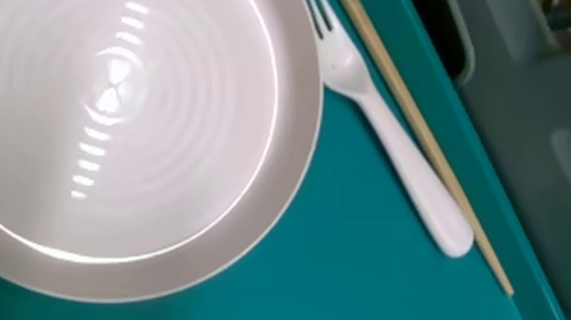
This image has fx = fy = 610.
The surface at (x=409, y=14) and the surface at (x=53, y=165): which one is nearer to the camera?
surface at (x=53, y=165)

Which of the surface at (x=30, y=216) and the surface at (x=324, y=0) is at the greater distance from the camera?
surface at (x=324, y=0)

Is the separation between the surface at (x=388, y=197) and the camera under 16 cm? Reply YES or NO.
NO.

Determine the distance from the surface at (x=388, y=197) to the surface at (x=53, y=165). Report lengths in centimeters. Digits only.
16.8

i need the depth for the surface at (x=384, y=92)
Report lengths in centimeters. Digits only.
32.3

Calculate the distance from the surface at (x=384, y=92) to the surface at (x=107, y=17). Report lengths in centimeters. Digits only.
14.4

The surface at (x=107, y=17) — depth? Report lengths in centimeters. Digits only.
26.4

